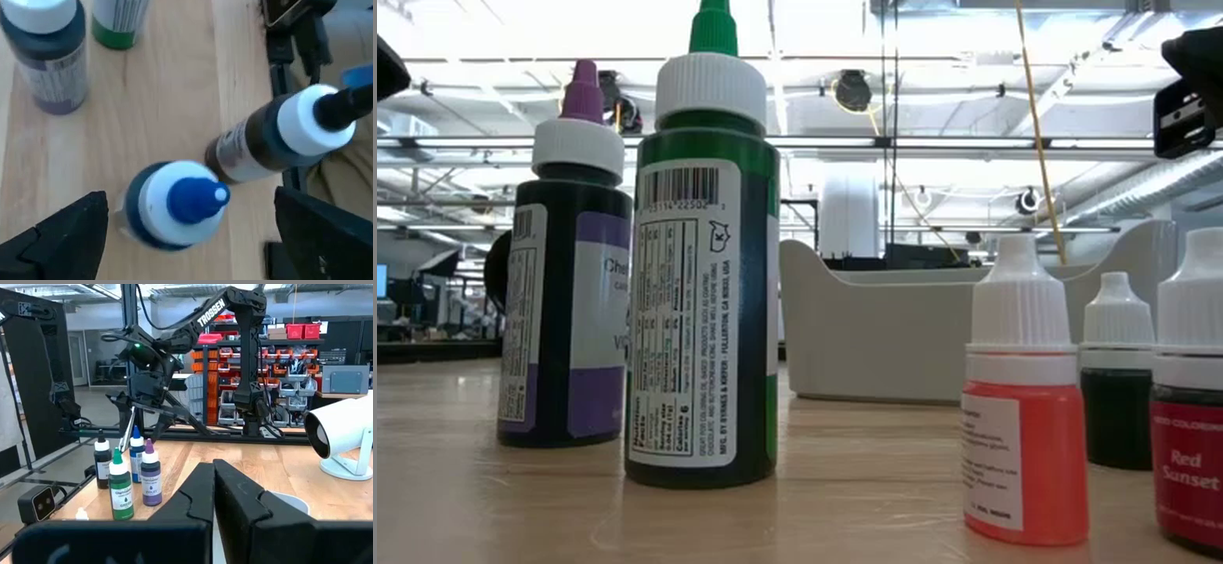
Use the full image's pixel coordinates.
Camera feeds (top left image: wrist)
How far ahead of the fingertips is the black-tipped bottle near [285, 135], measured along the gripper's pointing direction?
2.5 centimetres
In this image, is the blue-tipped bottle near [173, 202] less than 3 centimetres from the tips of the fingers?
Yes
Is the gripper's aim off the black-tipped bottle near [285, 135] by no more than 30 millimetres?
No
